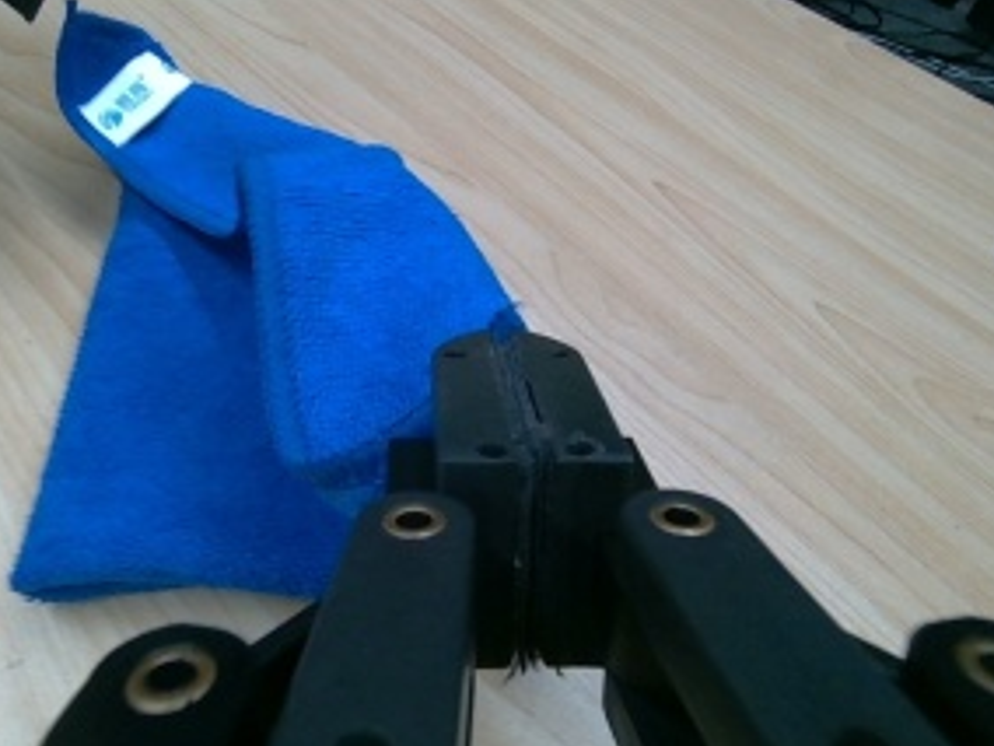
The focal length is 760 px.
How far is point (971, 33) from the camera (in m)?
1.754
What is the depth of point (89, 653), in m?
0.173
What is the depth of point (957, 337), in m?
0.259
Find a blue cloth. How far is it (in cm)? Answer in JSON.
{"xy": [183, 453], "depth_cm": 20.0}
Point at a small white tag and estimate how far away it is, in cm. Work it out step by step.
Pixel: (145, 85)
Edge pixels: (98, 131), (167, 66)
Size in pixels = √((167 − 98)² + (131 − 66)²) = 95 px
Real size ≈ 3.1 cm
Distance from the camera = focal length × real size / size in pixels = 760 × 3.1 / 95 = 24.8 cm
